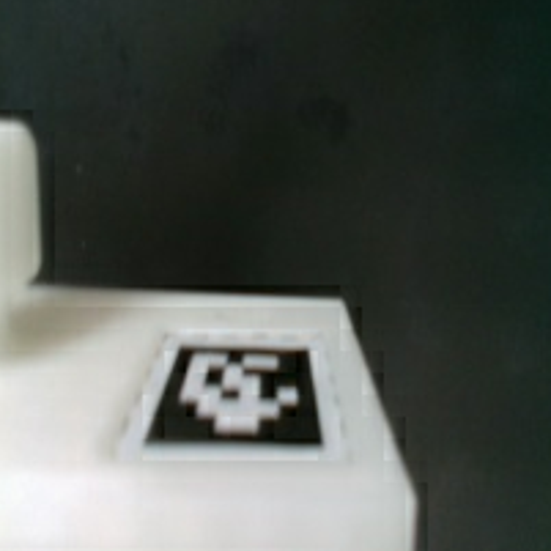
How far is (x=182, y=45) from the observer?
125mm

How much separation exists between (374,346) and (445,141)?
0.135ft

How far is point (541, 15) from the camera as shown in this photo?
0.408 feet

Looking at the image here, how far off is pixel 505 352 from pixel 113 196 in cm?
12.5

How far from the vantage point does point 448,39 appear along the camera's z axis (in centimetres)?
12.5

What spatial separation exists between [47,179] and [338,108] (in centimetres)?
8.7

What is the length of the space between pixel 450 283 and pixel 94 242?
4.33 inches

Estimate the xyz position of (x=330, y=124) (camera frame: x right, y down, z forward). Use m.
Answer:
(0.016, -0.025, 0.128)

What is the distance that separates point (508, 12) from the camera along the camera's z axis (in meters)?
0.124

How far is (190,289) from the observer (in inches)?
5.30

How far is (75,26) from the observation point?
0.124 meters

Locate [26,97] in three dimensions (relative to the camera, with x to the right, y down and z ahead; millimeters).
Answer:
(-72, -29, 126)

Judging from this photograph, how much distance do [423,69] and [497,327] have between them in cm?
5.2

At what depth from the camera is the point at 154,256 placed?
5.23 inches

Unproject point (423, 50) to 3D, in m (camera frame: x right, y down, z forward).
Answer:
(0.043, -0.037, 0.126)

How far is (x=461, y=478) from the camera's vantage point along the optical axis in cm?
14.4

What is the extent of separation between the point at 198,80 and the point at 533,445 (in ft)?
0.413

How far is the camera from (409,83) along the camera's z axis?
0.127 meters
